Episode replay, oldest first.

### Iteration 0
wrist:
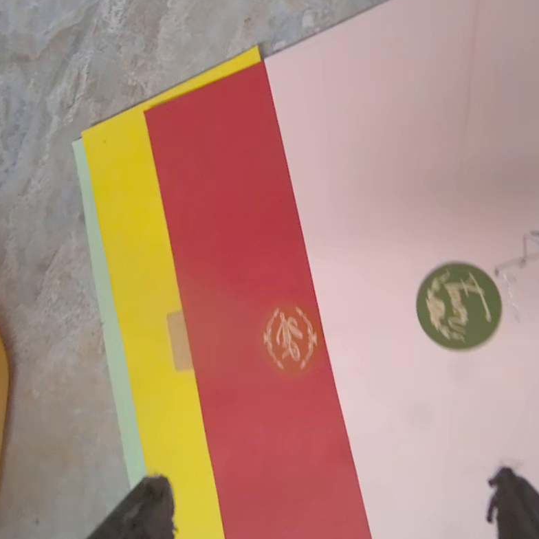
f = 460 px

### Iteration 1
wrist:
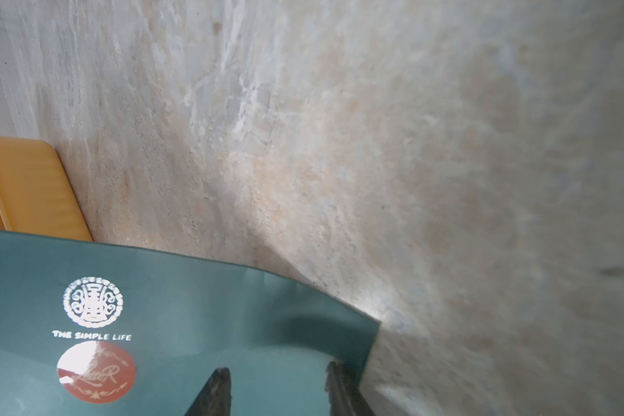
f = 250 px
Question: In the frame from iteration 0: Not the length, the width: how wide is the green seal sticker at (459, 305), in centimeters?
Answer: 3.1

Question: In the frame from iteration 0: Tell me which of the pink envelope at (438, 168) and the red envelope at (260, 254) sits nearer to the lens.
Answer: pink envelope

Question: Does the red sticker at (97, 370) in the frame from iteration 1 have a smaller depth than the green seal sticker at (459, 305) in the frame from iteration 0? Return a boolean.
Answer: true

